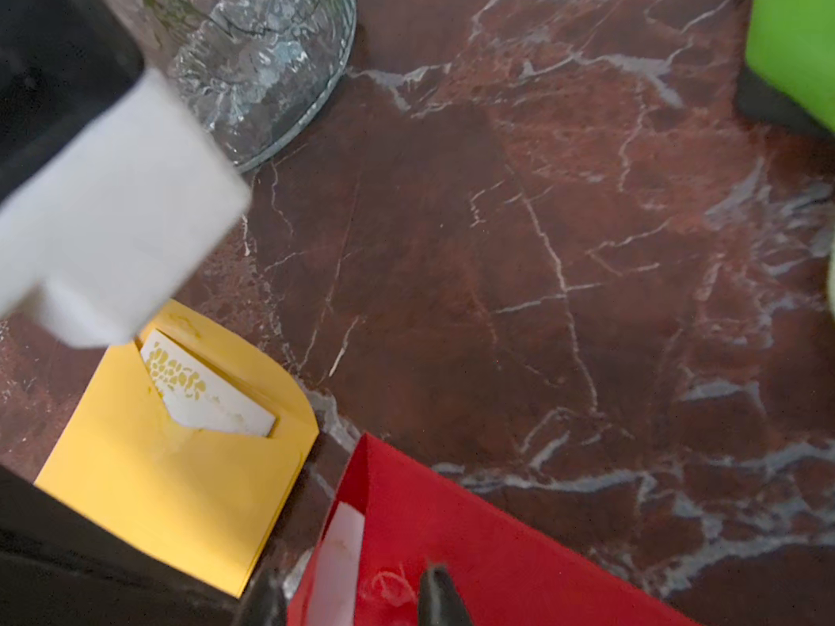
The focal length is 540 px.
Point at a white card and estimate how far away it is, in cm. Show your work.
Location: (204, 402)
Edge pixels: (180, 423), (217, 373)
Span in the image = √((217 − 180)² + (423 − 373)²) = 62 px
Real span ≈ 2.2 cm
Depth = focal length × real span ÷ span in the image = 540 × 2.2 ÷ 62 = 19.2 cm
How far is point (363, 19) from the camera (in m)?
0.232
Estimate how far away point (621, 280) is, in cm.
14.7
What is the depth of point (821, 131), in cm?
13.2
